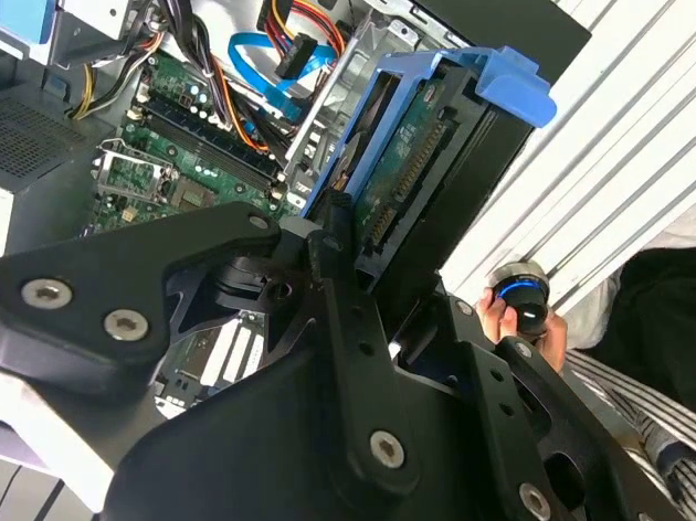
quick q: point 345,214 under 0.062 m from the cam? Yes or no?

No.

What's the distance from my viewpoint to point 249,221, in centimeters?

About 11.0 cm from the camera.

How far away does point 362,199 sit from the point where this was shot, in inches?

About 5.7 in.

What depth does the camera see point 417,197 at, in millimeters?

Estimated at 115 mm.

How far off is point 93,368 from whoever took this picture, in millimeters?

The depth is 61 mm.

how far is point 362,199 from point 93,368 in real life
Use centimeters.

Around 10.0 cm, point to point.

